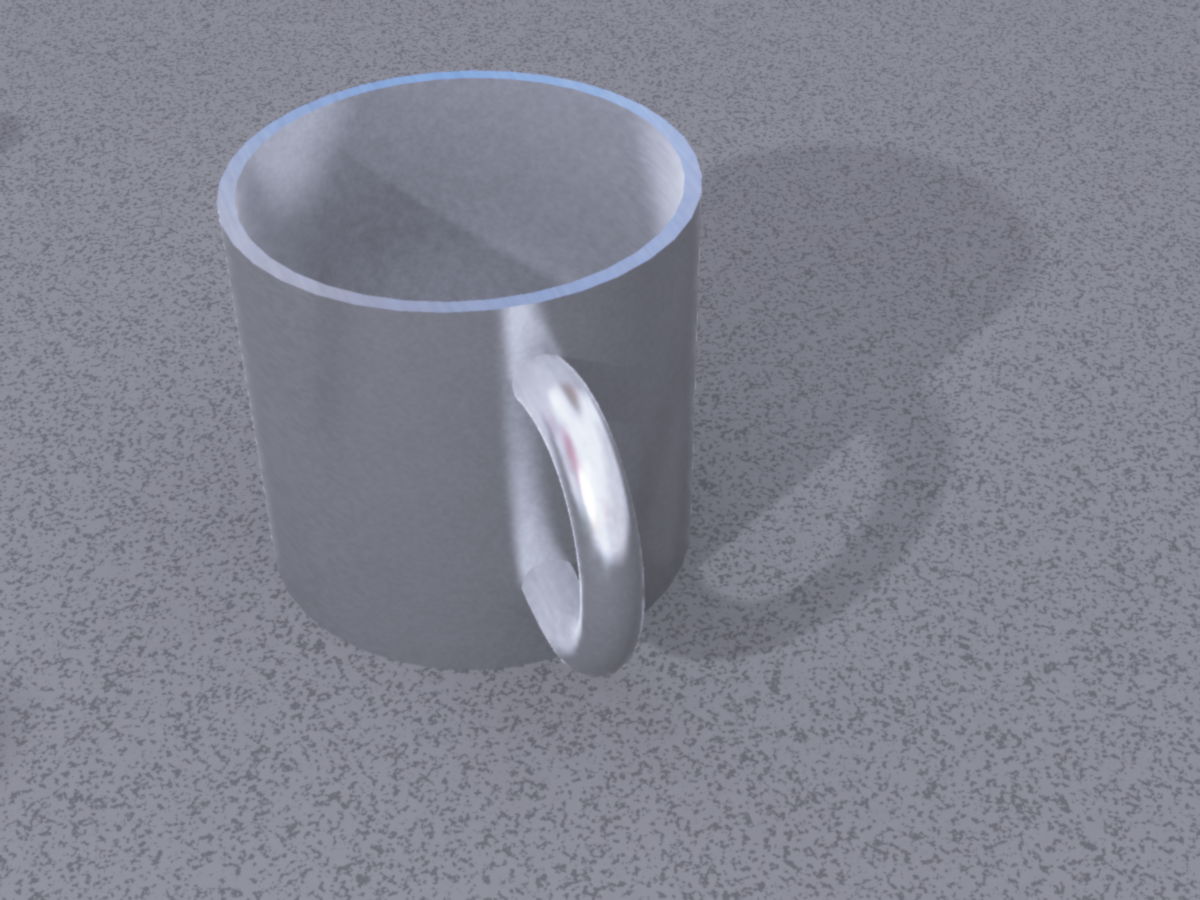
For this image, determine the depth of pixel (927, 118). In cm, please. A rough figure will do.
roughly 49 cm
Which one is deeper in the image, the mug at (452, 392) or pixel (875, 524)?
pixel (875, 524)
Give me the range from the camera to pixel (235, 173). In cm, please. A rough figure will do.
roughly 31 cm
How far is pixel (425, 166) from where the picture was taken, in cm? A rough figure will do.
roughly 34 cm
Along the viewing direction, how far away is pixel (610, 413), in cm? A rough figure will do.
roughly 29 cm
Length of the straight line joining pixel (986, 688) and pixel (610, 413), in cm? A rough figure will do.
roughly 9 cm
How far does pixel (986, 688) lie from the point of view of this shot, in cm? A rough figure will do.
roughly 31 cm
